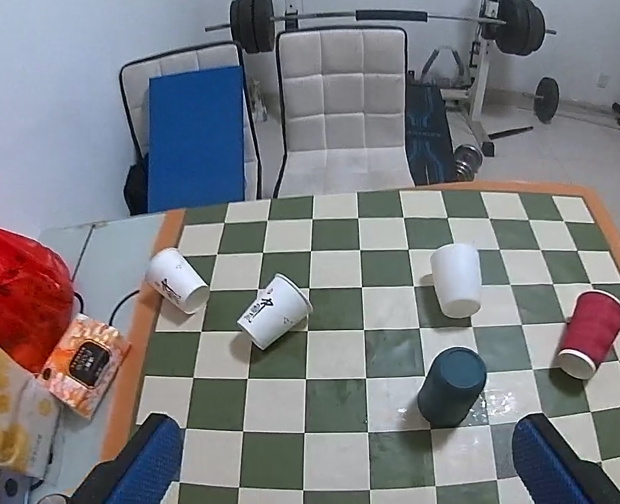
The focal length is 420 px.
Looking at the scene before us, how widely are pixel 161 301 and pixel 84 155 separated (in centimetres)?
60.9

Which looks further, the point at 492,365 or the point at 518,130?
the point at 518,130

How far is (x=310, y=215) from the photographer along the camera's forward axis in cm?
73.8

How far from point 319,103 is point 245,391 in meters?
0.995

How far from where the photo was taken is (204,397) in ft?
1.736

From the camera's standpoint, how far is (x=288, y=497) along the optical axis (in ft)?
1.417

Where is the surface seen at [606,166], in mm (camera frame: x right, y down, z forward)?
(1689, -550, 1960)

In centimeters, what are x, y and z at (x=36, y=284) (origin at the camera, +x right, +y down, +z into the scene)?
(-43.8, 3.8, 56.5)

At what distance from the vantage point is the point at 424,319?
1.899 ft

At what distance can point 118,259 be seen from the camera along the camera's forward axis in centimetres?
71.5

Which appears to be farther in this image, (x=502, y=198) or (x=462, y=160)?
(x=462, y=160)

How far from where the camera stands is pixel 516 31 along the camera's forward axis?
5.359 feet

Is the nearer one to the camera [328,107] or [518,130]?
[328,107]

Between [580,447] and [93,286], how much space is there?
81.1 centimetres

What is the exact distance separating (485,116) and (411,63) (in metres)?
0.549

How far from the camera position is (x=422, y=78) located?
2.216 meters

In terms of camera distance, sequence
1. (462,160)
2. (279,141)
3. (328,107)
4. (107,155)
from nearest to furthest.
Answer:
(107,155) < (328,107) < (462,160) < (279,141)

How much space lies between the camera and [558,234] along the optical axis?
2.197 feet

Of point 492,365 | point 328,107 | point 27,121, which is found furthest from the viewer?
point 328,107

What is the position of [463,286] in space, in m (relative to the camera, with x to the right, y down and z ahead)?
(0.207, 0.045, 0.540)

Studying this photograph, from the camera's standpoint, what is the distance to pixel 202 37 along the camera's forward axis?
6.414ft

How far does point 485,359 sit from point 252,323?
321 millimetres

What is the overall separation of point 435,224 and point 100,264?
60.9 cm
